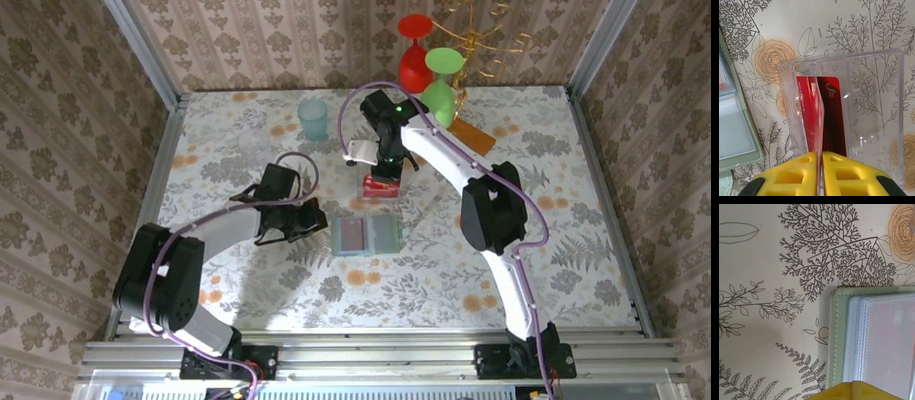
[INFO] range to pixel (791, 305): 11.6 cm
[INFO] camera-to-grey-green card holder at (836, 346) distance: 12.6 cm
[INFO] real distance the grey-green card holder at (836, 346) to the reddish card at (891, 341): 4.0 cm
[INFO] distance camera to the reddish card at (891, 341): 13.8 cm
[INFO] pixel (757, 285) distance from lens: 10.6 cm
